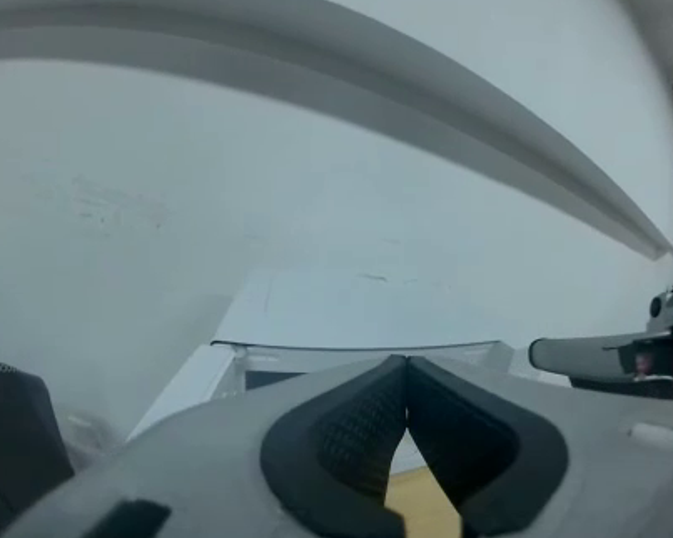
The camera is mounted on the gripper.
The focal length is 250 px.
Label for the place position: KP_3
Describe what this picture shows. A gripper with dark fingers is seen close up in front of a white box-like object and a pale wall with a grey strip across it.
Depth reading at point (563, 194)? around 677 mm
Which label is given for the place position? KP_3
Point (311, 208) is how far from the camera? around 542 mm
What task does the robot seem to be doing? Unclear; perhaps working near a white box-like object
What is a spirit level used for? It is used to check whether a surface is level or upright.
